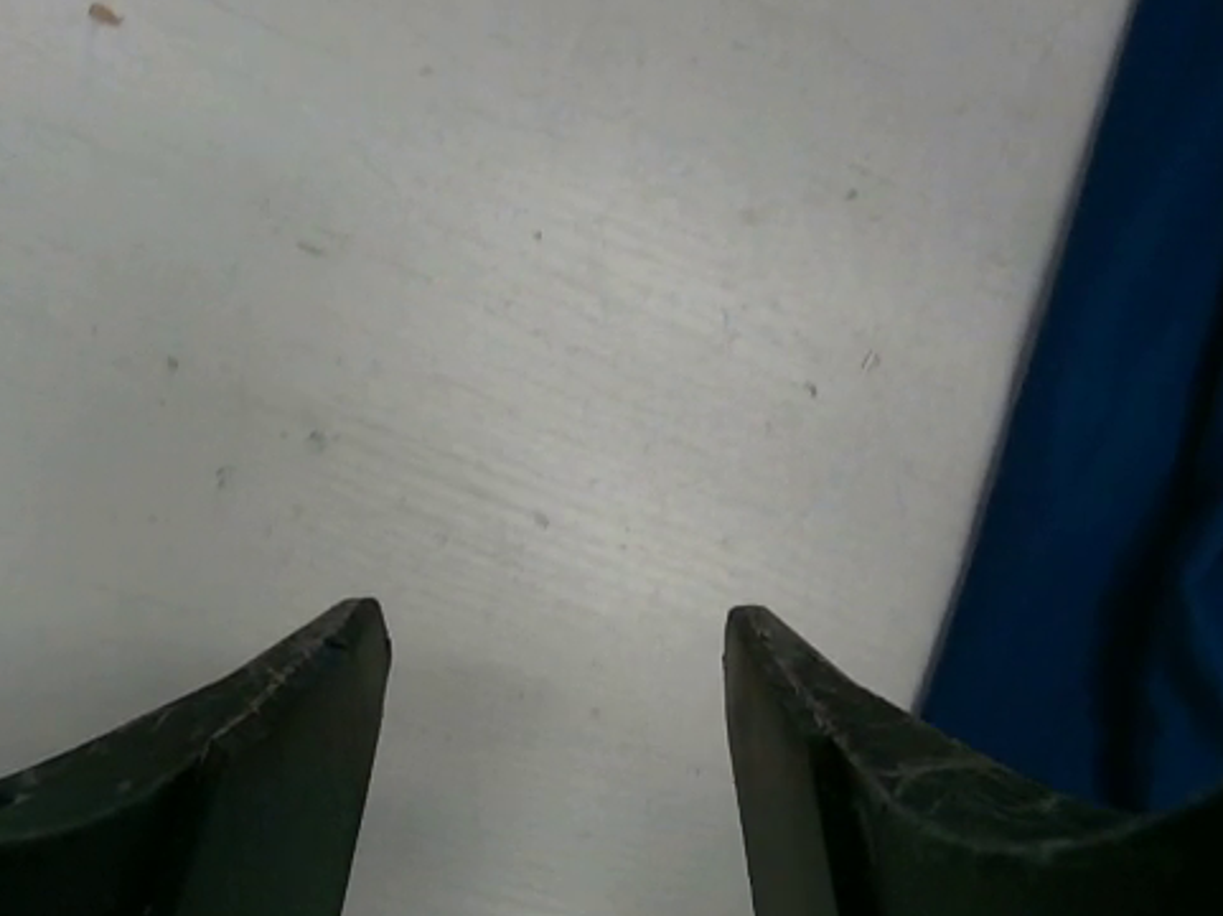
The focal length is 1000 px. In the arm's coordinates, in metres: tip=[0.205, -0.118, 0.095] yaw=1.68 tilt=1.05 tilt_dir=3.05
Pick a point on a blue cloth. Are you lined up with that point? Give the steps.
Blue cloth: at (1183, 619)
Spot straight below the gripper: (449, 634)
Gap right in the image: about 0.186 m
Gap up in the image: about 0.004 m
Image right, in the arm's axes = (cos(yaw), sin(yaw)) = (cos(1.68), sin(1.68)) = (-0.109, 0.994)
Image up, in the arm's axes = (-sin(yaw), cos(yaw)) = (-0.994, -0.109)
Move = gap right * image right + gap up * image up = 0.186 * (-0.109, 0.994) + 0.004 * (-0.994, -0.109) = (-0.024, 0.184) m
Target = tip + move = (0.205, -0.118) + (-0.024, 0.184) = (0.181, 0.066) m
Length of the move = sqrt((-0.024)^2 + 0.184^2) = 0.186 m
Lined up (within 0.02 m)? 0.186 >= 0.02, so no
